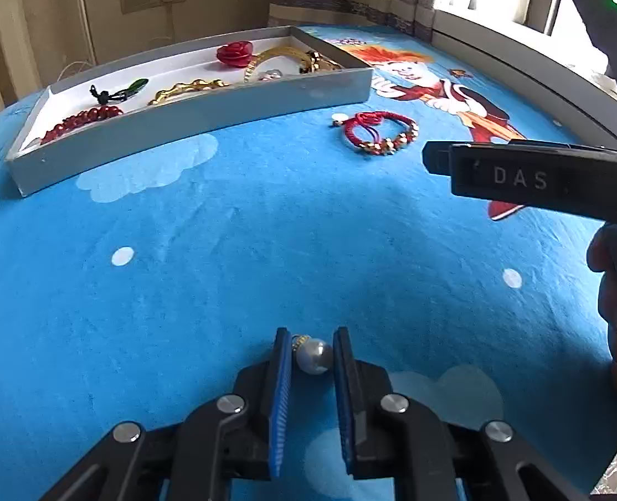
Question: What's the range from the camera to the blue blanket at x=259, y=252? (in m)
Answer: 0.163 meters, roughly.

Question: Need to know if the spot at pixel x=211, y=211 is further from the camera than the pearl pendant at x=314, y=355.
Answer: yes

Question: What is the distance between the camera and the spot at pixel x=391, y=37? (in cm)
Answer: The spot at pixel x=391, y=37 sits about 45.7 centimeters away.

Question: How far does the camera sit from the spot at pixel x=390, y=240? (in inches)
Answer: Looks like 6.8 inches.

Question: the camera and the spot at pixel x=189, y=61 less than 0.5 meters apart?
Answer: yes

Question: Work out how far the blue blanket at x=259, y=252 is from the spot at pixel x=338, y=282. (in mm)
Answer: That's roughly 40 millimeters.

